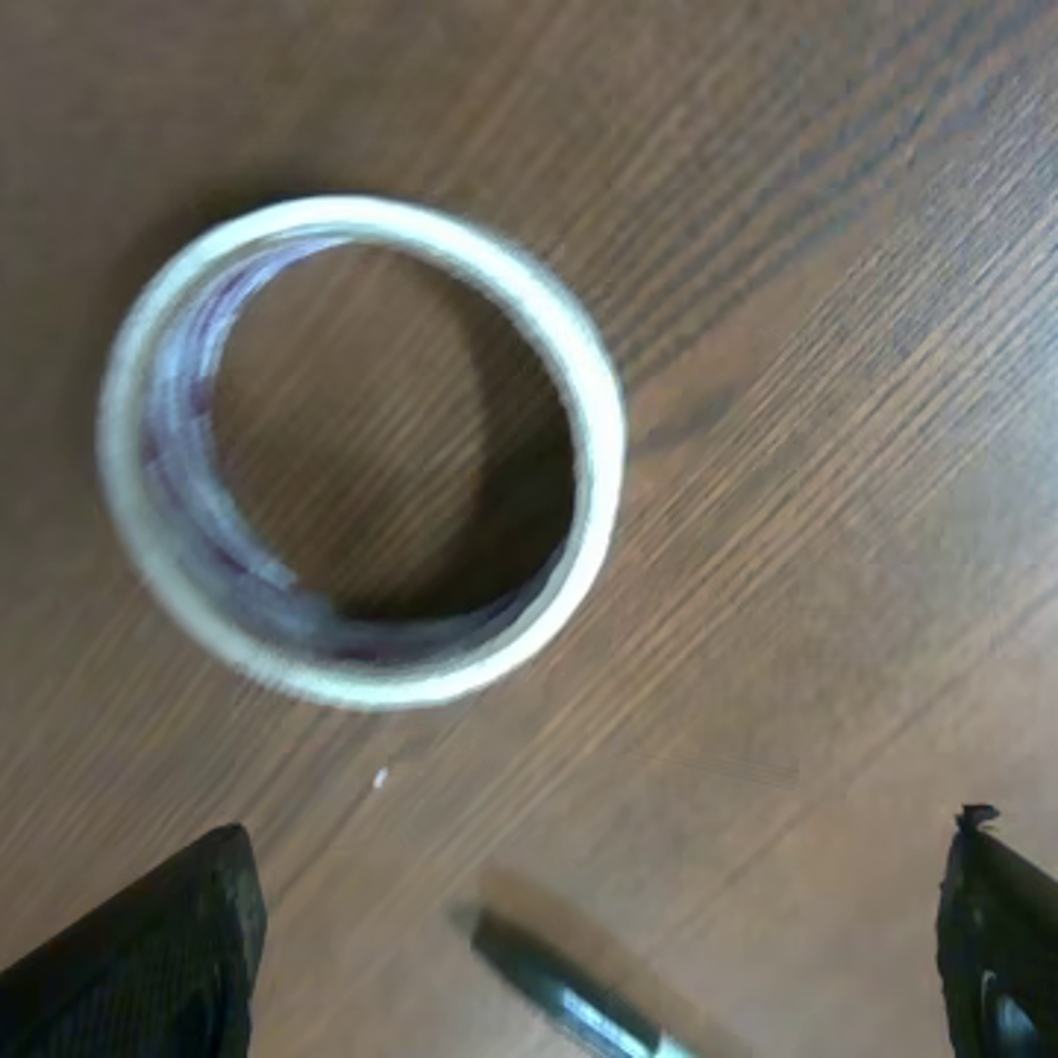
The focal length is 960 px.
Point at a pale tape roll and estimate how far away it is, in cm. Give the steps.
Pixel: (333, 659)
Edge pixels: (100, 400), (616, 503)
Span in the image = √((616 - 100)² + (503 - 400)²) = 526 px
Physical span ≈ 9.2 cm
Depth = focal length × physical span / span in the image = 960 × 9.2 / 526 = 16.8 cm
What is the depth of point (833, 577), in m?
0.191
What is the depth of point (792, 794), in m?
0.207
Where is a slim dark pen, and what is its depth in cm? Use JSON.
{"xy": [583, 1003], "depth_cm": 22.5}
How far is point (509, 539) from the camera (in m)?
0.192
